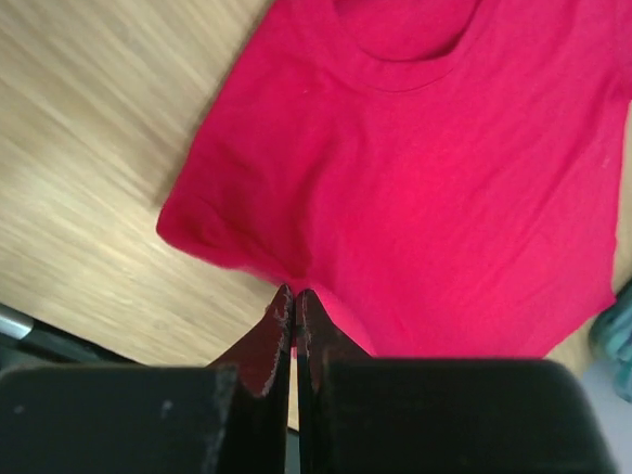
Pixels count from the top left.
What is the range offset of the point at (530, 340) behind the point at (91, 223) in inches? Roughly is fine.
14 inches
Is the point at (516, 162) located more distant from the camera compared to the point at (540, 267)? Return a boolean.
false
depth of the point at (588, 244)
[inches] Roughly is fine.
22 inches
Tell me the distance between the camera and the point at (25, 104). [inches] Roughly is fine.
8 inches
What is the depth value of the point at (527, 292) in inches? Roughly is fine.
21 inches
